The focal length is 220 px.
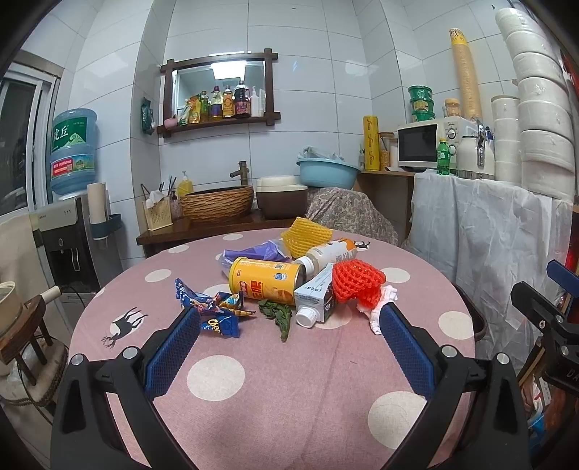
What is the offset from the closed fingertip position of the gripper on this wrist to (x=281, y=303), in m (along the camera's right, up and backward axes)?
(-0.014, -0.057, -0.200)

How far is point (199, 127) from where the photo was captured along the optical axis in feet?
3.724

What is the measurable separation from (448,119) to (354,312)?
939 mm

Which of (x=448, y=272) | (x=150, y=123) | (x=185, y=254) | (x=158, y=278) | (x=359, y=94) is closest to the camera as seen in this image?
(x=158, y=278)

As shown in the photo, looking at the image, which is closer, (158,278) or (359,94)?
(158,278)

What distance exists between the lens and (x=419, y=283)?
14.99 inches

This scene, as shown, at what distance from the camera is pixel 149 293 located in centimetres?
38.2

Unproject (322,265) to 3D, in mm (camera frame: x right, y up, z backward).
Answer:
(59, -43, -411)

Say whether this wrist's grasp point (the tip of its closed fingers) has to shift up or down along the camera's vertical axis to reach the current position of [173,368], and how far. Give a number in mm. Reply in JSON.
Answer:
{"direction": "down", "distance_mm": 18}

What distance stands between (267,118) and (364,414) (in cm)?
139.7

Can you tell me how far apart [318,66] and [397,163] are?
882 millimetres

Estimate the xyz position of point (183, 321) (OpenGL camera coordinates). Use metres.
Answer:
(-0.050, -0.036, -0.090)

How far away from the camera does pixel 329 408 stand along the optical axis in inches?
6.66

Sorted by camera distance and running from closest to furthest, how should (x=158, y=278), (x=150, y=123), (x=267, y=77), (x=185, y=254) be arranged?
(x=158, y=278)
(x=185, y=254)
(x=150, y=123)
(x=267, y=77)

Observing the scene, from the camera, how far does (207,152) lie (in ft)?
4.027

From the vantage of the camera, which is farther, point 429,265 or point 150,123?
point 150,123

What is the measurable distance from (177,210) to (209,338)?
1.093 m

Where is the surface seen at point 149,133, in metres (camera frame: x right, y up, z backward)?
(-0.768, 0.591, -0.922)

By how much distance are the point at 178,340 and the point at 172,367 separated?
0.043 ft

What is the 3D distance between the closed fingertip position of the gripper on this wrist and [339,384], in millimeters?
143

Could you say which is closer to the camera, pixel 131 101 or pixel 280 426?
pixel 280 426

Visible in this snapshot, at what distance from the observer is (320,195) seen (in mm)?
1032

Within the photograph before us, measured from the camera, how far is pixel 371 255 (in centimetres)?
53.0

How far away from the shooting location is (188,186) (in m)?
1.207

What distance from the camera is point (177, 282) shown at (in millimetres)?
332

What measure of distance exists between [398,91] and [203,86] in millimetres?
1235

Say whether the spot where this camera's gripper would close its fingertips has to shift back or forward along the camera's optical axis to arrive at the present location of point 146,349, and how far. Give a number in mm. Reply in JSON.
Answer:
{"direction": "back", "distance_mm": 64}
